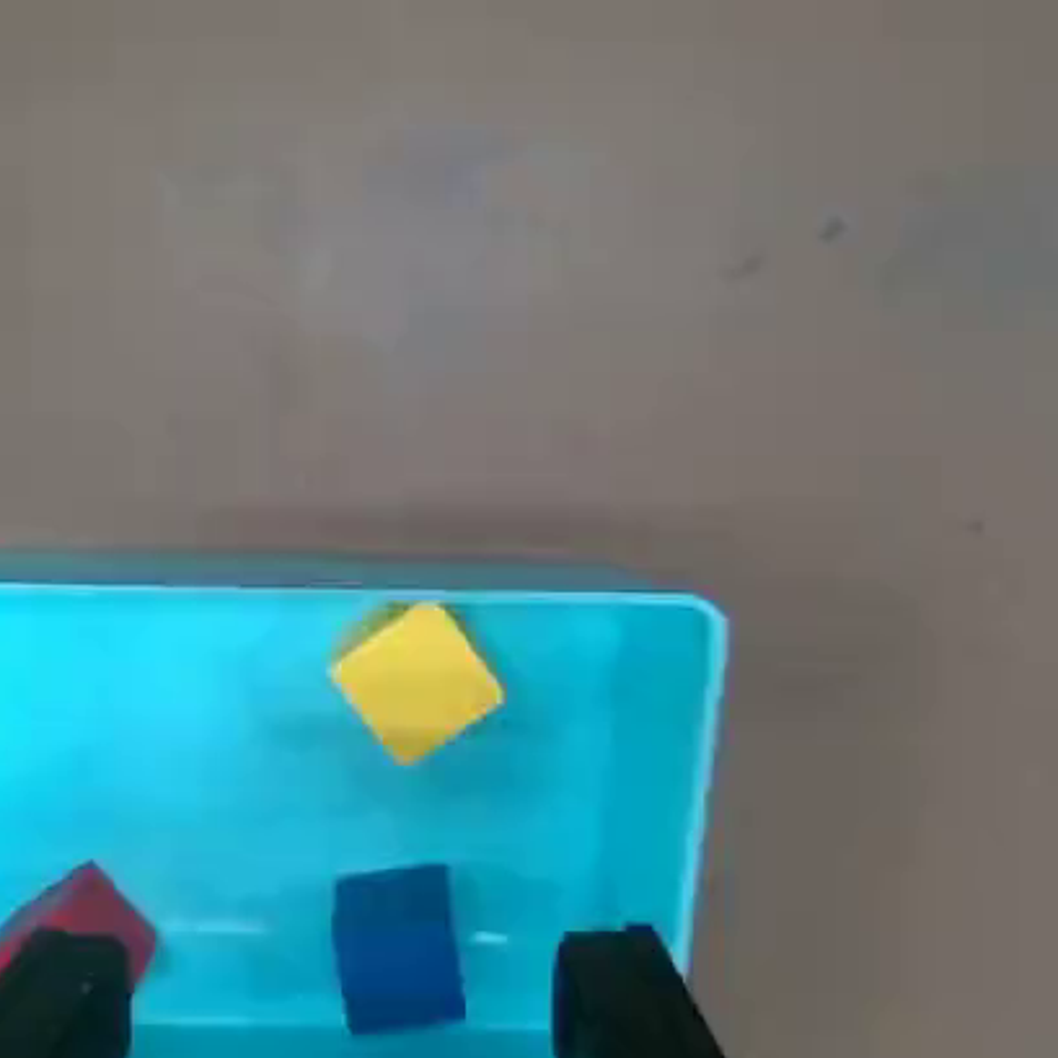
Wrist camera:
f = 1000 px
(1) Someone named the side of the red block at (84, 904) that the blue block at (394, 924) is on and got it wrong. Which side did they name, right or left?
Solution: left
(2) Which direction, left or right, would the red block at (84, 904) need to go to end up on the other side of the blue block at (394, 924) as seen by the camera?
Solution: right
